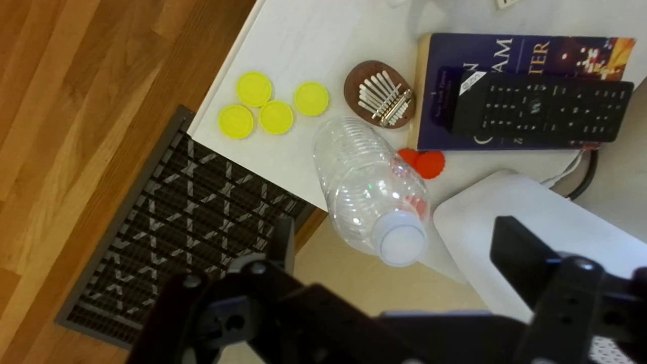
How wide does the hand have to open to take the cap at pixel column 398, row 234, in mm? 26 mm
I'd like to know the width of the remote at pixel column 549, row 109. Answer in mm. 56 mm
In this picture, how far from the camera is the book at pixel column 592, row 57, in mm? 337 mm
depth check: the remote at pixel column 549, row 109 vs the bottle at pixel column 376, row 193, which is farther The remote
